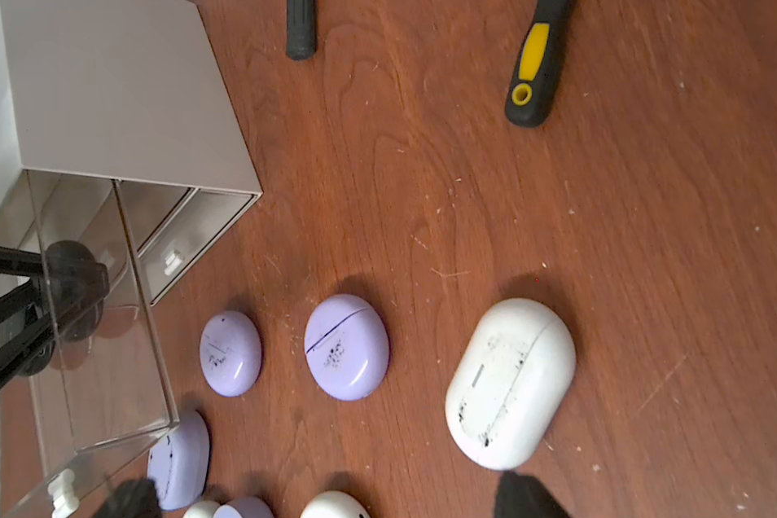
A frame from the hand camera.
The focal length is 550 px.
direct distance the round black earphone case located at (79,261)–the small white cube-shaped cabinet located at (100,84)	4.1 inches
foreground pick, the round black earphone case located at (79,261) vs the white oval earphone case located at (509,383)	the white oval earphone case
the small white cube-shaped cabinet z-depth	12.6 inches
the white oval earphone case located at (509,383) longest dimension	2.6 inches
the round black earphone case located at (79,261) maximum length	1.9 inches
